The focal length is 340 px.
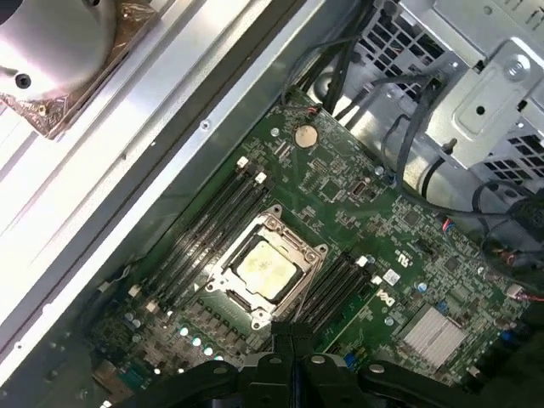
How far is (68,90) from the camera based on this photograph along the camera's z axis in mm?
313

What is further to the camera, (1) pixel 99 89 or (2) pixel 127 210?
(1) pixel 99 89

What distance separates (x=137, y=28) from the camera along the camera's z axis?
315mm

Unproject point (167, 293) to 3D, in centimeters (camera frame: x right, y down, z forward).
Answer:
(-9.7, 7.9, 31.1)

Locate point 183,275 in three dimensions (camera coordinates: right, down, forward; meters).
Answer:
(-0.082, 0.063, 0.311)

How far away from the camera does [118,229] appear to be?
159 mm

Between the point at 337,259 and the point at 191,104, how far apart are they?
8.10 inches

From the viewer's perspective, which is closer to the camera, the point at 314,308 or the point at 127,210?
the point at 127,210

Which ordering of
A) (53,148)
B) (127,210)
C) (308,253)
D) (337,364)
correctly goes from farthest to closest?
(53,148), (308,253), (127,210), (337,364)

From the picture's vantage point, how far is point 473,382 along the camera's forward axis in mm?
316

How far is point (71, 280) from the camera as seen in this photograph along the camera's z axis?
159 millimetres

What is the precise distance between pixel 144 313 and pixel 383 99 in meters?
0.304

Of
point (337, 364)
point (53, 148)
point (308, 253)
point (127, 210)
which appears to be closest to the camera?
point (337, 364)

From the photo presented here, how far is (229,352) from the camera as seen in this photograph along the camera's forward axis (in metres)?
0.316

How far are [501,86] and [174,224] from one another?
10.93 inches

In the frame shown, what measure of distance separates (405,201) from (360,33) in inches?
6.03

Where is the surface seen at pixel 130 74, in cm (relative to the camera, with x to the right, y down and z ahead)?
(-13.9, -13.1, 32.7)

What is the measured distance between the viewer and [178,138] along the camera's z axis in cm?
15.7

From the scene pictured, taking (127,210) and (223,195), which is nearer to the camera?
(127,210)

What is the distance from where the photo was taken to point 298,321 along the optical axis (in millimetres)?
310

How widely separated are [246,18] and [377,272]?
27.5 centimetres

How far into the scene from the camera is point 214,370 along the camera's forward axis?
10.8 centimetres

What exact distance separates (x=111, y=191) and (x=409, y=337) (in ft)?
0.931
